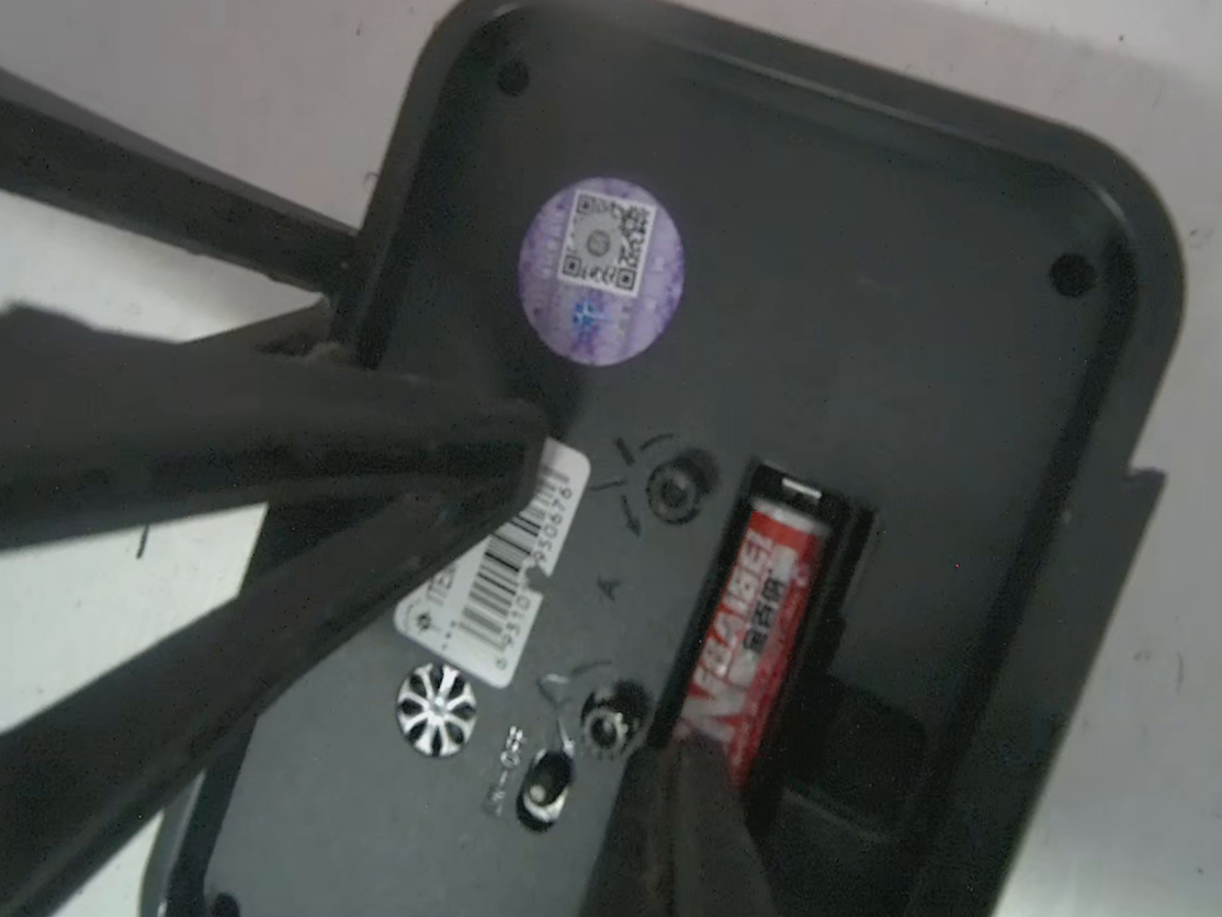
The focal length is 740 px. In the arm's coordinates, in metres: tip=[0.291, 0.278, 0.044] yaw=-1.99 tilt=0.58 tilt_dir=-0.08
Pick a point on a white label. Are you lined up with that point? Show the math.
White label: pixel (513, 585)
Going straight down, the gripper lands at: (618, 736)
Offset right in the picture ≈ -0.016 m
Offset up in the picture ≈ 0.019 m
Picture right, in the arm's axes = (cos(yaw), sin(yaw)) = (cos(-1.99), sin(-1.99)) = (-0.407, -0.913)
Picture up, in the arm's axes = (-sin(yaw), cos(yaw)) = (0.913, -0.407)
Move = offset right × picture right + offset up × picture up = -0.016 × (-0.407, -0.913) + 0.019 × (0.913, -0.407) = (0.024, 0.007) m
New position = tip + move = (0.291, 0.278) + (0.024, 0.007) = (0.315, 0.285) m
Distance to move = √(0.024² + 0.007²) = 0.025 m
Lined up (within 0.02 m)? 0.025 ≥ 0.02, so no
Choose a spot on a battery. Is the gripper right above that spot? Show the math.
Battery: pixel (758, 623)
Going straight down, the gripper lands at: (618, 736)
Offset right in the picture ≈ 0.020 m
Offset up in the picture ≈ 0.017 m
Picture right, in the arm's axes = (cos(yaw), sin(yaw)) = (cos(-1.99), sin(-1.99)) = (-0.407, -0.913)
Picture up, in the arm's axes = (-sin(yaw), cos(yaw)) = (0.913, -0.407)
Move = offset right × picture right + offset up × picture up = 0.020 × (-0.407, -0.913) + 0.017 × (0.913, -0.407) = (0.007, -0.025) m
New position = tip + move = (0.291, 0.278) + (0.007, -0.025) = (0.298, 0.253) m
Distance to move = √(0.007² + (-0.025)²) = 0.026 m
Lined up (within 0.02 m)? 0.026 ≥ 0.02, so no
